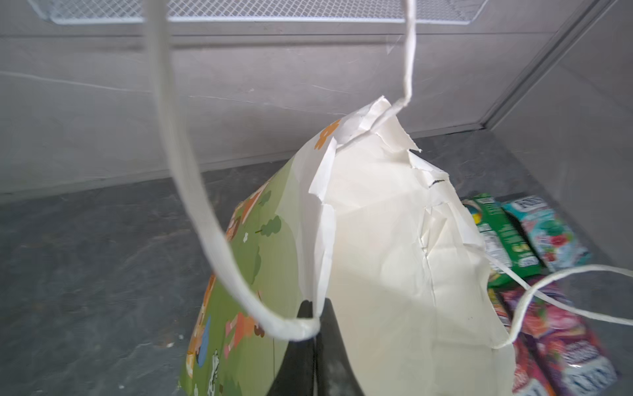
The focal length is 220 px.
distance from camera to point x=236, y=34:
0.315 m.
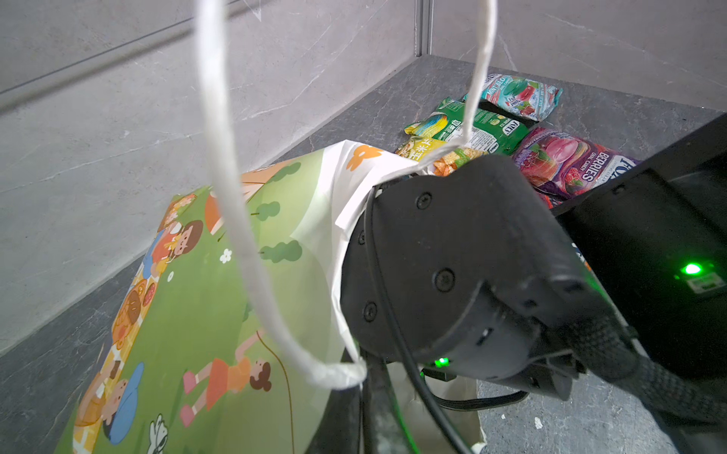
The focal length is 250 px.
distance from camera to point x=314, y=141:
0.523 m.
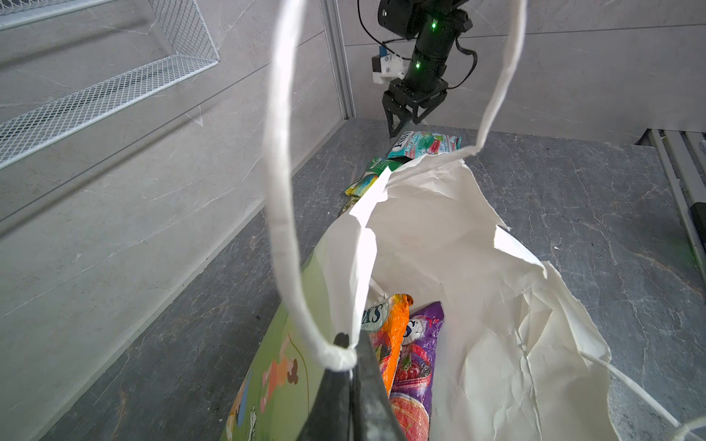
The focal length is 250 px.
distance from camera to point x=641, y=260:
0.344 m.
